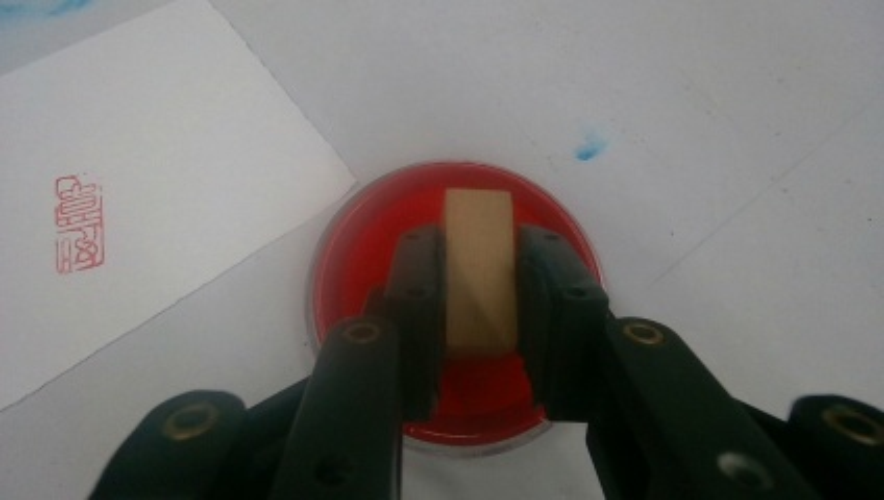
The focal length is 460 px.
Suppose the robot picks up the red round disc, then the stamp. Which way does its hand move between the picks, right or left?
Left.
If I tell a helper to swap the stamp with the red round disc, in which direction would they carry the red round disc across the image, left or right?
Left.
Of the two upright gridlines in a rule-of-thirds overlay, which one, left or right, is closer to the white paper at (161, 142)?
Left.
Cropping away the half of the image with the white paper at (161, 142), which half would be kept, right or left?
Right.
